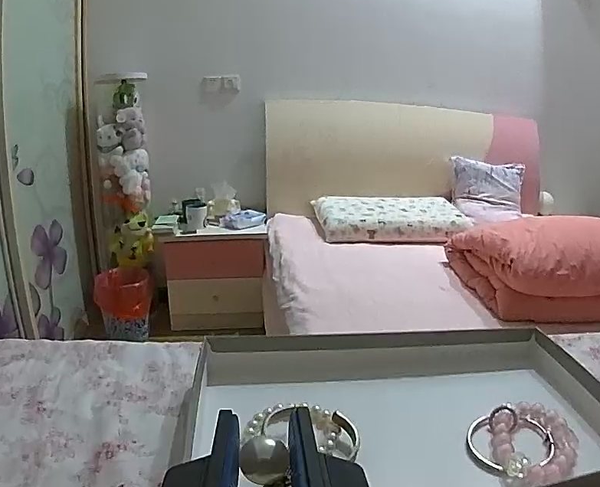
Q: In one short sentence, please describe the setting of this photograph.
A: The photograph shows a bedroom with a shallow box of jewellery in the foreground.
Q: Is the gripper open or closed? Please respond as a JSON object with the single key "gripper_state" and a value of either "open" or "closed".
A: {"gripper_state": "open"}
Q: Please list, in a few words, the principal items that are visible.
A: Bed, pillows, folded quilt, nightstand, plush toys, bin, bracelets, shallow box
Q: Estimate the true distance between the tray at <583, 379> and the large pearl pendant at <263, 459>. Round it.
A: About 0.3 meters, straight-line.
